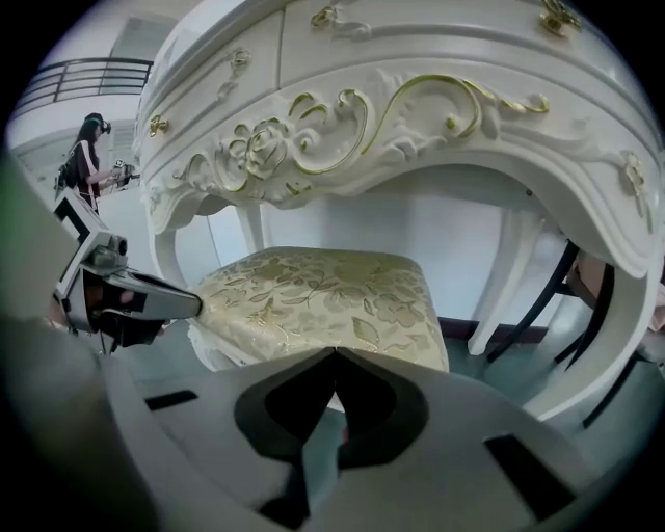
| depth of point (398,164) (cm) | 7.0 |
| depth order point (266,175) vs point (393,186) - farther | point (393,186) |
| point (204,176) observed depth (cm) | 11.8 |
| point (253,190) distance from lens (cm) | 10.6 |
| camera range to point (423,215) (cm) | 43.8 |
| point (259,186) camera range (cm) | 10.2 |
